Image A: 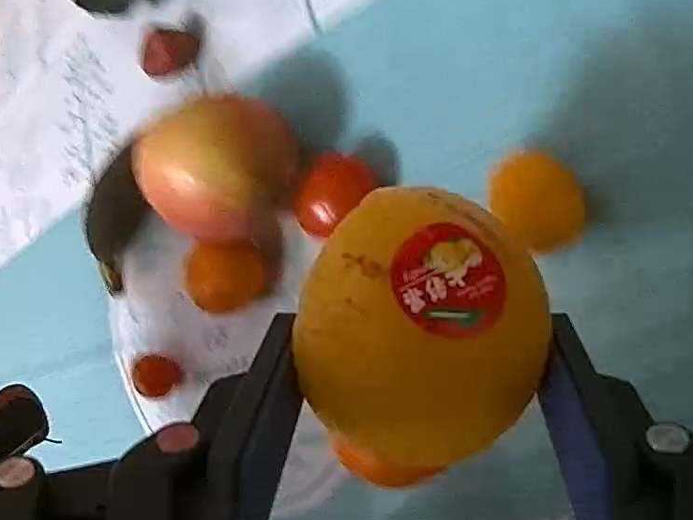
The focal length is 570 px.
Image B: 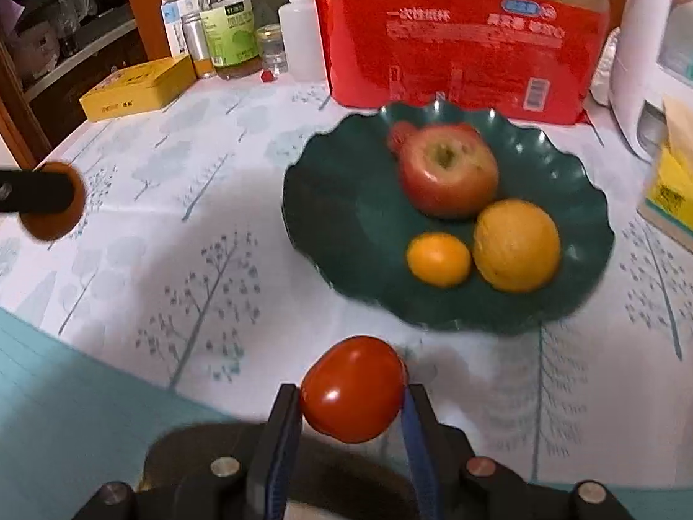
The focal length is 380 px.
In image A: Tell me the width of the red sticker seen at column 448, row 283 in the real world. around 2 centimetres
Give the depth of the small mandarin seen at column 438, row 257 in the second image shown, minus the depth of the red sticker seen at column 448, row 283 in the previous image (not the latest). 12 centimetres
